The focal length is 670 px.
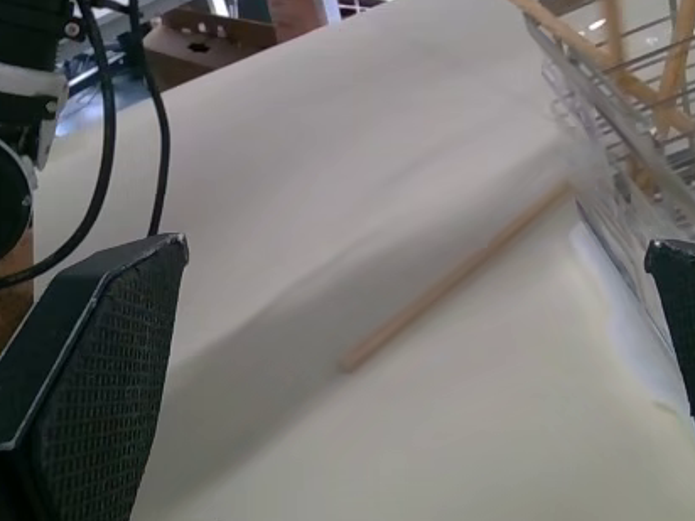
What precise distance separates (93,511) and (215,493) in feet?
0.825

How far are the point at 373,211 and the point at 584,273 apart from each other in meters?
0.143

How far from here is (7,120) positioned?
0.879 feet

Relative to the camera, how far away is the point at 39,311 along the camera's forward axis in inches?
2.78

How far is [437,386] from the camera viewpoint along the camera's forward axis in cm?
32.1

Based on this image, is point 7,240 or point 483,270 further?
point 483,270

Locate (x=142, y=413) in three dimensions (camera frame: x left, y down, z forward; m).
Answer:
(0.025, 0.019, 0.081)

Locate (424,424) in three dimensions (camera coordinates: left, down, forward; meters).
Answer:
(-0.035, 0.073, 0.307)

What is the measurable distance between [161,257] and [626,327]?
28.1 centimetres

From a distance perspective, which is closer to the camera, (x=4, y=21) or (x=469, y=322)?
(x=4, y=21)

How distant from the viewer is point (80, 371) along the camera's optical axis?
65 millimetres

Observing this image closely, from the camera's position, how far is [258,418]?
33.0 centimetres

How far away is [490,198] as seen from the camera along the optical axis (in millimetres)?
423

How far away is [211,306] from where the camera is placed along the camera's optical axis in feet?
1.324

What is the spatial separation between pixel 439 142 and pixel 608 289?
188mm

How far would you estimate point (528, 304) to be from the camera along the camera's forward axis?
1.140 feet

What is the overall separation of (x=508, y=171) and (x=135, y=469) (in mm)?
392

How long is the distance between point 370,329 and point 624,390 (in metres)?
0.126

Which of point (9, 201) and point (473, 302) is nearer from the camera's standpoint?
point (9, 201)

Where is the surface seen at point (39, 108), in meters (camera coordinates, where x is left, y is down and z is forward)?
(0.131, -0.065, 0.275)

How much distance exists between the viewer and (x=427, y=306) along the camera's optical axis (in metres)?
0.363
